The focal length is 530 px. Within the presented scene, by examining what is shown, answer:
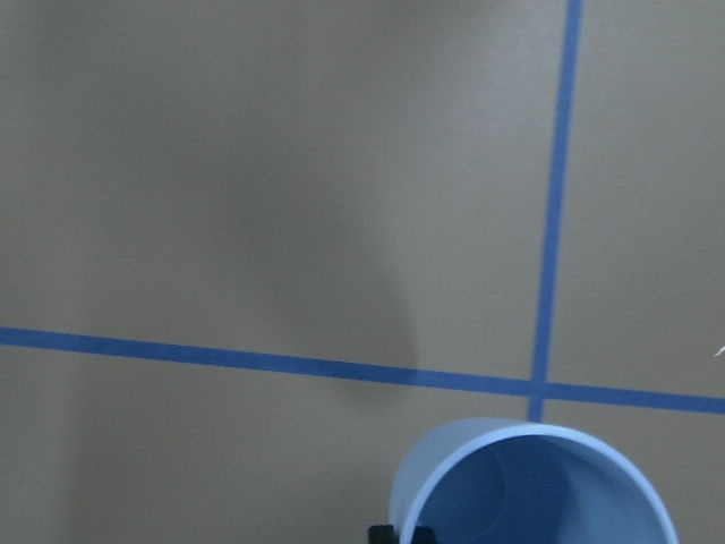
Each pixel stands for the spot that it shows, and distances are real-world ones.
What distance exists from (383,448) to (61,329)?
0.203 m

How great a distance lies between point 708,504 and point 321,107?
0.348 meters

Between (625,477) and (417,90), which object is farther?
(417,90)

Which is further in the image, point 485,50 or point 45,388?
point 485,50

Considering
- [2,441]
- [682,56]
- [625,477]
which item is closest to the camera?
[625,477]

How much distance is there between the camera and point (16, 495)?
304 millimetres

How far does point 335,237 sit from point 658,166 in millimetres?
210

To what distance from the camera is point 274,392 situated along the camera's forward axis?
315 millimetres

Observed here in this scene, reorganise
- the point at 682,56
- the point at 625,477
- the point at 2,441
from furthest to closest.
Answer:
the point at 682,56
the point at 2,441
the point at 625,477

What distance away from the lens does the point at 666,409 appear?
33.2 centimetres

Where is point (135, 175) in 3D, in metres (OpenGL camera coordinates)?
(-0.135, 0.059, -0.312)

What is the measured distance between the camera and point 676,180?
33.4 cm

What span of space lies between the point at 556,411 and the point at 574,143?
16.8 cm

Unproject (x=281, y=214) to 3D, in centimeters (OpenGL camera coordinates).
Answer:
(-4.9, 3.6, -31.8)

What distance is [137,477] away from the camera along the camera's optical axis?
0.309 m

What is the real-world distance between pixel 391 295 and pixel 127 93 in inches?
7.80

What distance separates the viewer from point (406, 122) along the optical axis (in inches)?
12.75

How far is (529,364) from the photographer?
0.326 m

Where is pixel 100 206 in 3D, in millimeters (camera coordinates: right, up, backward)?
(-155, 40, -311)

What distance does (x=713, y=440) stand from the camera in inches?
13.10

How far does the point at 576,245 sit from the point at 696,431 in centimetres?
14.1

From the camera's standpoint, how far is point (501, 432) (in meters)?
0.173
